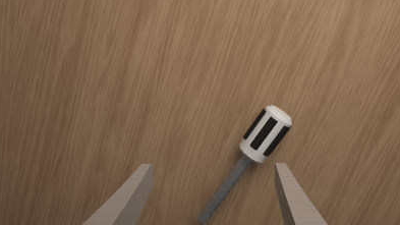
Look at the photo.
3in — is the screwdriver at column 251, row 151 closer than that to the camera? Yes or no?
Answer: No
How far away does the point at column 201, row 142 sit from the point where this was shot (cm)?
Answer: About 23.4cm
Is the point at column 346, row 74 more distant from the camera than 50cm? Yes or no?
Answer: No
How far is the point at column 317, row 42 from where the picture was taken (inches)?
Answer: About 7.9in
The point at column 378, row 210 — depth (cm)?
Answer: About 23.0cm
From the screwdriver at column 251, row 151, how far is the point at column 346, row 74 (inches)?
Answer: About 3.5in
